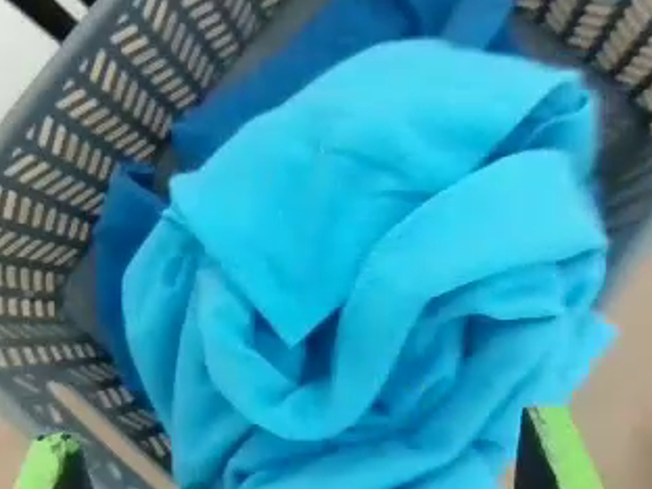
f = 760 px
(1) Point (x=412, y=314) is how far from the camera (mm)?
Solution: Seen from the camera, point (x=412, y=314) lies at a depth of 218 mm.
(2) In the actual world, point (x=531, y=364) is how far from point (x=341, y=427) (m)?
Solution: Point (x=341, y=427) lies at a distance from point (x=531, y=364) of about 0.06 m.
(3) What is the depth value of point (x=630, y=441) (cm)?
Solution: Point (x=630, y=441) lies at roughly 35 cm from the camera.
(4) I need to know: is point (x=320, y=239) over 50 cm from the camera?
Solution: No.
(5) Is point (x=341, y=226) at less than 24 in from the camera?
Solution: Yes.
